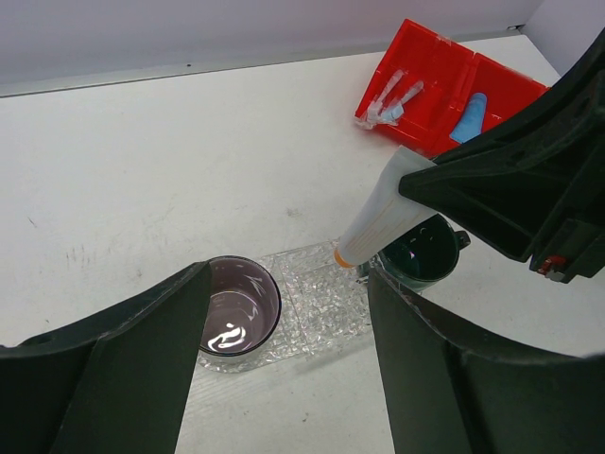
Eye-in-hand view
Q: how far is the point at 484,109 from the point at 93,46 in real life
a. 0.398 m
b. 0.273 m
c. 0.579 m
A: c
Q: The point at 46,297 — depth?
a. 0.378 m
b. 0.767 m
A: a
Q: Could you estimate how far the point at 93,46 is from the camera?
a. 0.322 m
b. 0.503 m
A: b
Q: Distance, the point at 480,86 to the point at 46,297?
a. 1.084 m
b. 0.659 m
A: b
